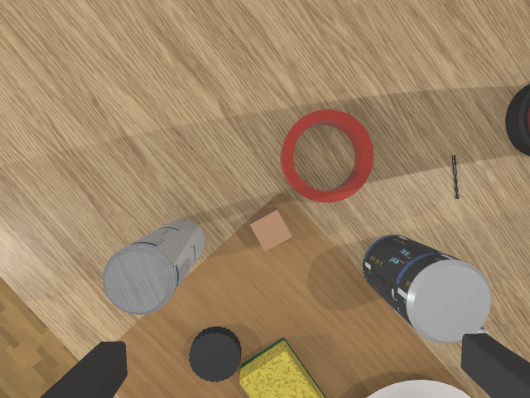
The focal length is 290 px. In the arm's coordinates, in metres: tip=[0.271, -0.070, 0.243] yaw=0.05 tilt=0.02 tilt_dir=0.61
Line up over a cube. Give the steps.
Cube: at (270, 229)
Going straight down, the gripper lands at: (267, 227)
Error right in the image ≈ 0.004 m
Error up in the image ≈ -0.002 m
Image right, in the arm's axes = (cos(yaw), sin(yaw)) = (cos(0.05), sin(0.05)) = (0.999, 0.050)
Image up, in the arm's axes = (-sin(yaw), cos(yaw)) = (-0.050, 0.999)
Move = error right * image right + error up * image up = 0.004 * (0.999, 0.050) + (-0.002) * (-0.050, 0.999) = (0.004, -0.002) m
New position = tip + move = (0.271, -0.070) + (0.004, -0.002) = (0.275, -0.072) m
Distance to move = sqrt(0.004^2 + (-0.002)^2) = 0.004 m
Lined up before moving (within 0.02 m)? 0.004 < 0.02, so yes
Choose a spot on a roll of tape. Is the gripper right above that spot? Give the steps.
Roll of tape: at (358, 144)
Going straight down, the gripper lands at: (267, 227)
Error right in the image ≈ 0.104 m
Error up in the image ≈ 0.088 m
Image right, in the arm's axes = (cos(yaw), sin(yaw)) = (cos(0.05), sin(0.05)) = (0.999, 0.050)
Image up, in the arm's axes = (-sin(yaw), cos(yaw)) = (-0.050, 0.999)
Move = error right * image right + error up * image up = 0.104 * (0.999, 0.050) + 0.088 * (-0.050, 0.999) = (0.099, 0.093) m
New position = tip + move = (0.271, -0.070) + (0.099, 0.093) = (0.370, 0.023) m
Distance to move = sqrt(0.099^2 + 0.093^2) = 0.136 m
Lined up (within 0.02 m)? 0.136 >= 0.02, so no
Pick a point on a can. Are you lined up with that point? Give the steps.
Can: at (152, 267)
Going straight down, the gripper lands at: (267, 227)
Error right in the image ≈ -0.087 m
Error up in the image ≈ -0.010 m
Image right, in the arm's axes = (cos(yaw), sin(yaw)) = (cos(0.05), sin(0.05)) = (0.999, 0.050)
Image up, in the arm's axes = (-sin(yaw), cos(yaw)) = (-0.050, 0.999)
Move = error right * image right + error up * image up = -0.087 * (0.999, 0.050) + (-0.010) * (-0.050, 0.999) = (-0.086, -0.014) m
New position = tip + move = (0.271, -0.070) + (-0.086, -0.014) = (0.185, -0.084) m
Distance to move = sqrt((-0.086)^2 + (-0.014)^2) = 0.087 m
Lined up (within 0.02 m)? 0.087 >= 0.02, so no
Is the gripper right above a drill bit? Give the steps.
Drill bit: at (455, 174)
Going straight down, the gripper lands at: (267, 227)
Error right in the image ≈ 0.225 m
Error up in the image ≈ 0.054 m
Image right, in the arm's axes = (cos(yaw), sin(yaw)) = (cos(0.05), sin(0.05)) = (0.999, 0.050)
Image up, in the arm's axes = (-sin(yaw), cos(yaw)) = (-0.050, 0.999)
Move = error right * image right + error up * image up = 0.225 * (0.999, 0.050) + 0.054 * (-0.050, 0.999) = (0.222, 0.065) m
New position = tip + move = (0.271, -0.070) + (0.222, 0.065) = (0.493, -0.005) m
Distance to move = sqrt(0.222^2 + 0.065^2) = 0.231 m
Lined up (within 0.02 m)? 0.231 >= 0.02, so no
